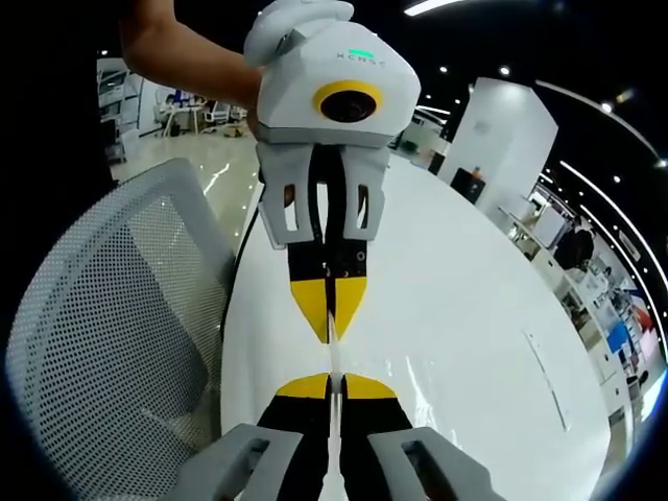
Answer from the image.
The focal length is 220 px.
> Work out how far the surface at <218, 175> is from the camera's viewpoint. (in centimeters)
222.9 centimeters.
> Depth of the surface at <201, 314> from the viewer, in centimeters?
Its depth is about 20.8 centimeters.
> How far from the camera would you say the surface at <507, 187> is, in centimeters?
Looks like 186.7 centimeters.
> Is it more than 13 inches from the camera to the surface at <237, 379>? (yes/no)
No.
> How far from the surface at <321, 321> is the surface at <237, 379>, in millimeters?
It comes to 119 millimeters.
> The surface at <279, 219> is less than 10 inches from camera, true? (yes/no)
Yes.
